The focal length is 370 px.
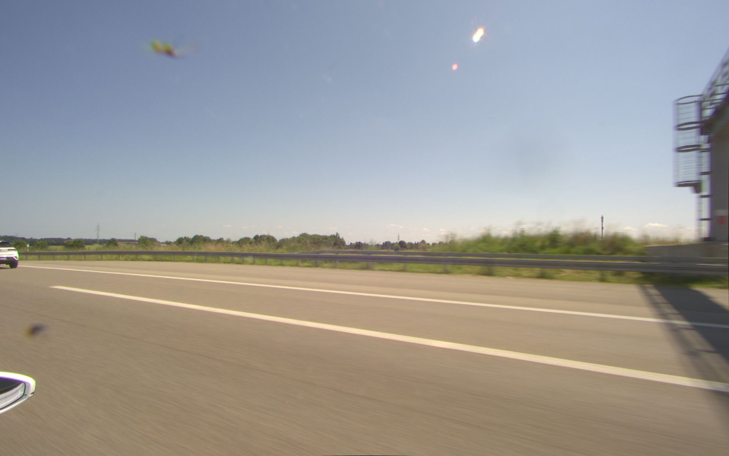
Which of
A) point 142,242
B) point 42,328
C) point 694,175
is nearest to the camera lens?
point 42,328

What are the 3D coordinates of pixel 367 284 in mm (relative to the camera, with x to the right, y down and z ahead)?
(76, 1613, 12662)

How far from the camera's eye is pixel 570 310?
26.2ft

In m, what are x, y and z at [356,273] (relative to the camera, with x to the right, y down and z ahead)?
(-0.36, 1.65, 16.62)

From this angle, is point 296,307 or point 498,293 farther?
point 498,293

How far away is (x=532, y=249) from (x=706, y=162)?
6.92m

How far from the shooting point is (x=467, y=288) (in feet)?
37.6

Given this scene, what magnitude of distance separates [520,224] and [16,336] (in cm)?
1881

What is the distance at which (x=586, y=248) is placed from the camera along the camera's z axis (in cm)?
1635

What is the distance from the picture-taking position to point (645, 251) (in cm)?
1532

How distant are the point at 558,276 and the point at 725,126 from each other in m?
7.10

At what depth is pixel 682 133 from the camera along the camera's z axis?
14.6m

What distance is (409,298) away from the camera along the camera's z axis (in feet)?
31.3

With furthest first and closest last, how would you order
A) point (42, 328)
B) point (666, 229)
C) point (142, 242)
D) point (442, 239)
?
point (142, 242)
point (442, 239)
point (666, 229)
point (42, 328)

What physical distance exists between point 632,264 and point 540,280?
14.4 feet

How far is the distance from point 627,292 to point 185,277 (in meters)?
15.4

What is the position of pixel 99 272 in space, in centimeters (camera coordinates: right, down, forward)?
(-1225, 166, 1721)

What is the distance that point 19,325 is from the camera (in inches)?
258

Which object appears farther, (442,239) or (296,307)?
(442,239)

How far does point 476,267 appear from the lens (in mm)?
16140

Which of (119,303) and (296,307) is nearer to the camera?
(296,307)

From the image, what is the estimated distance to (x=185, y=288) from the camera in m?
11.5

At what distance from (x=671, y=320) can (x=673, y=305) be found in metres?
2.26
